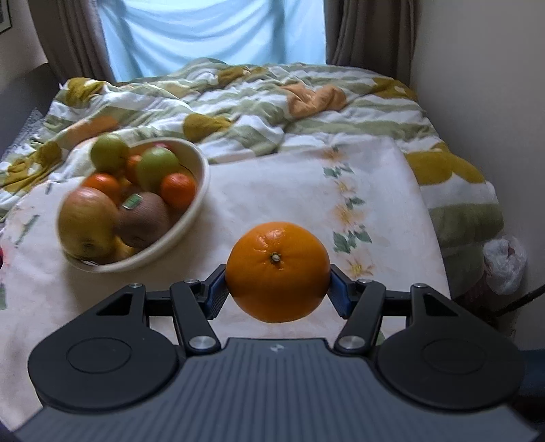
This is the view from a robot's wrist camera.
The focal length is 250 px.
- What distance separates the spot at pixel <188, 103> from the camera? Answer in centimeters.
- Around 85.7 cm.
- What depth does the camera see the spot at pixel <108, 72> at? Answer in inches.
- Around 42.5 in.
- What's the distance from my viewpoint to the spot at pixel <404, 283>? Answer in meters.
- Around 0.184 m.
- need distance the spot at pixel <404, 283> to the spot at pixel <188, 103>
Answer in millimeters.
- Around 923 mm.
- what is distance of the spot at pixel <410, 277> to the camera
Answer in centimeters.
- Around 18.5 cm.
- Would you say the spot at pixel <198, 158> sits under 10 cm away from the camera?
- No.
